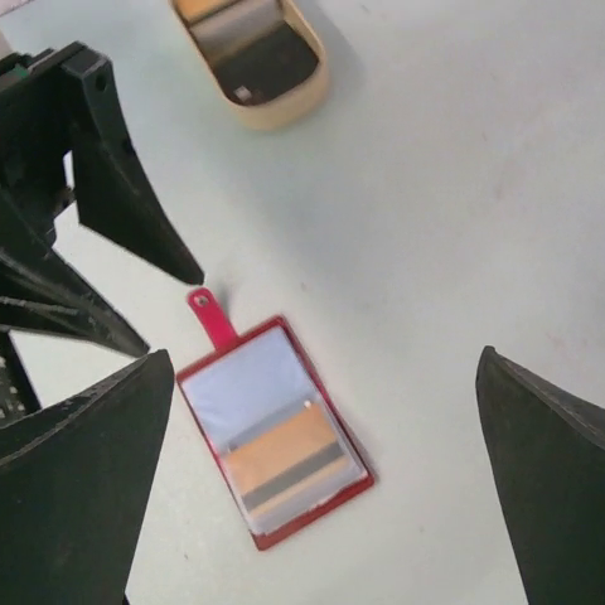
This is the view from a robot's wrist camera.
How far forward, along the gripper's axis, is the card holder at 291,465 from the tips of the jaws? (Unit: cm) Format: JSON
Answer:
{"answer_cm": 8.7}
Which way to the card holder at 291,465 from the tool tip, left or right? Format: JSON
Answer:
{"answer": "left"}
